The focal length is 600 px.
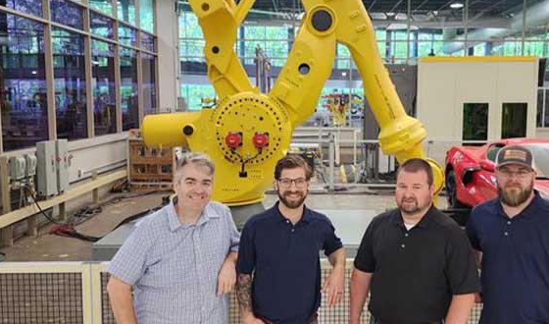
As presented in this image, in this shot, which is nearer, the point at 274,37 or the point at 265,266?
the point at 265,266

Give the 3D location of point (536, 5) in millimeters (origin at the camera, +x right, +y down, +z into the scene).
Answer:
(8764, -5230, 19637)

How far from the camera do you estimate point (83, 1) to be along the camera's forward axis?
40.8 feet

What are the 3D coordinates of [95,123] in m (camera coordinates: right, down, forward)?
(-3.96, -0.85, 13.63)

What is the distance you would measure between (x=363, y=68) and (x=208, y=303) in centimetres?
447

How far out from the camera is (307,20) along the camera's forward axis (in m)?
6.54

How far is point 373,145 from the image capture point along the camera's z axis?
13.6 meters

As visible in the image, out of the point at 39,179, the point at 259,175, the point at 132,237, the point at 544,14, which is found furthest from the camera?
the point at 544,14

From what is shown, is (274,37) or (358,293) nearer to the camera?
(358,293)

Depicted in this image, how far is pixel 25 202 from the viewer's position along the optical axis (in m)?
9.13

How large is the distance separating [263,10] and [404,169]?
63.1ft

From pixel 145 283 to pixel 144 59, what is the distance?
15650 millimetres

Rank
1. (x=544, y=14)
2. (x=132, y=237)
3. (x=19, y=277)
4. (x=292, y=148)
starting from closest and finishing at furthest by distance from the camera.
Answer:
(x=132, y=237) → (x=19, y=277) → (x=292, y=148) → (x=544, y=14)

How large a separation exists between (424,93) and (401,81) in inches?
29.4

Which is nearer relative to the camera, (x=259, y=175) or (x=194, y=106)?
(x=259, y=175)

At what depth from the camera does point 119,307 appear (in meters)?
2.51

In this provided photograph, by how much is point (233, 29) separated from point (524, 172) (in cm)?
465

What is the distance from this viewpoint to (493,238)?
2.57m

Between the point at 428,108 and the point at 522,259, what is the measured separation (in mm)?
10395

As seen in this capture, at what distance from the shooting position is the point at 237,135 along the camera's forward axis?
254 inches

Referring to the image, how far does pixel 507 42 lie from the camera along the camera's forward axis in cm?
1976

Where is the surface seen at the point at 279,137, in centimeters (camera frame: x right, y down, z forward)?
(6, -26, 655)

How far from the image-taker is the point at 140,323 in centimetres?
262
